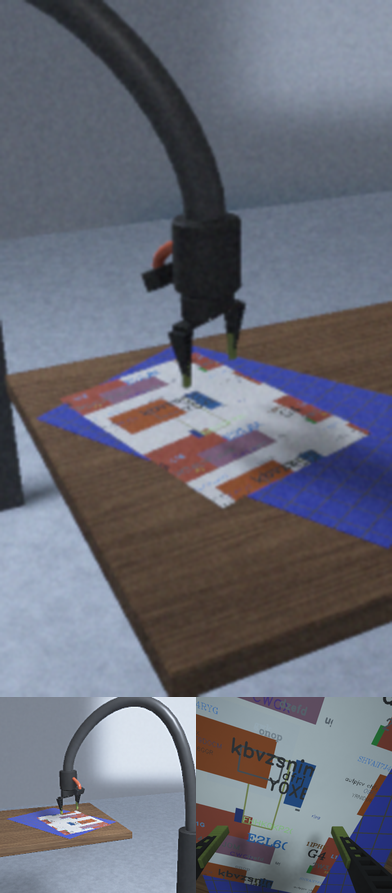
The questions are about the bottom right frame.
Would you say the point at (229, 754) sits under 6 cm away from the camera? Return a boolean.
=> False
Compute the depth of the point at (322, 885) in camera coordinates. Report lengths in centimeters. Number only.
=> 20.3
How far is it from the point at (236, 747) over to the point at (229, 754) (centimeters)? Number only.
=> 1.1
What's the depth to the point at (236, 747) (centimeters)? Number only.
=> 12.3
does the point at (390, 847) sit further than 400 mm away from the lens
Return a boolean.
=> False
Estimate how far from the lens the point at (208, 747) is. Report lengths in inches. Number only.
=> 4.9
